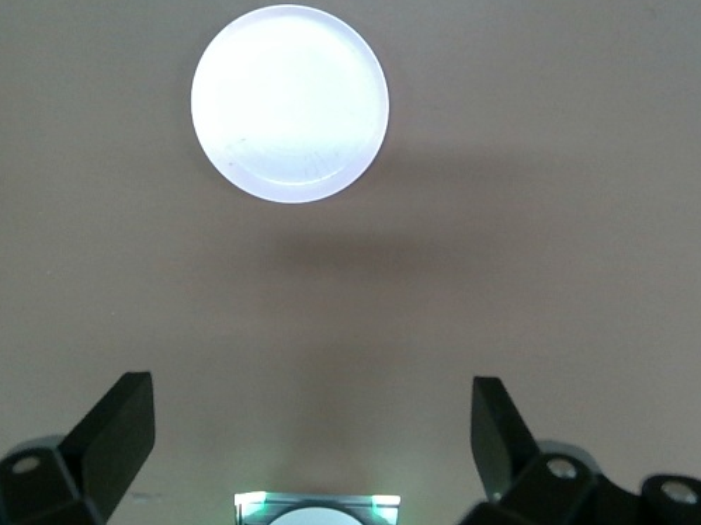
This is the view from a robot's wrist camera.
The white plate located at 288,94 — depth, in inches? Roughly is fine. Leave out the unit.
20
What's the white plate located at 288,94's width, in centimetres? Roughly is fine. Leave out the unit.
19
